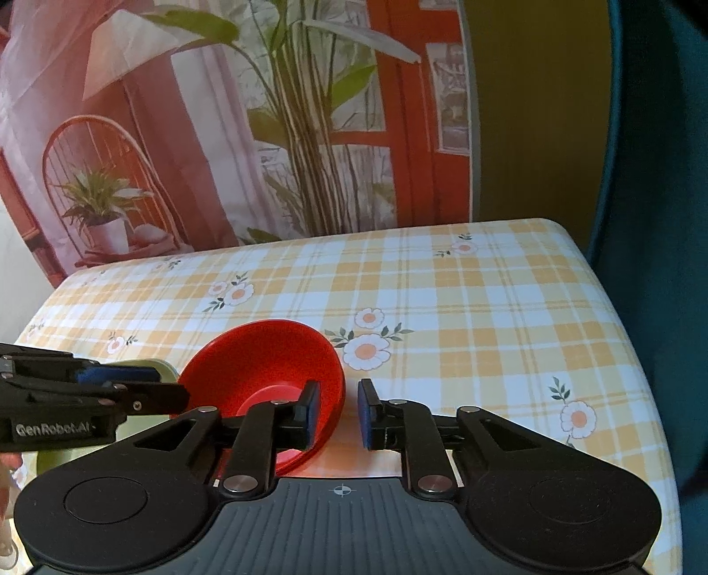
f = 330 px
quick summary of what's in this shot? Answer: A black two-jaw gripper is in front of a red bowl tilted against a pale green dish on a covered table, with a printed backdrop of plants and a red door behind.
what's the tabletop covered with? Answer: Yellow and white checked cloth with flowers
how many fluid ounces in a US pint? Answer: A US pint is 16 US fluid ounces.
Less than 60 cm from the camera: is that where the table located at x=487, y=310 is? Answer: yes
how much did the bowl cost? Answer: Can't tell from a photo.
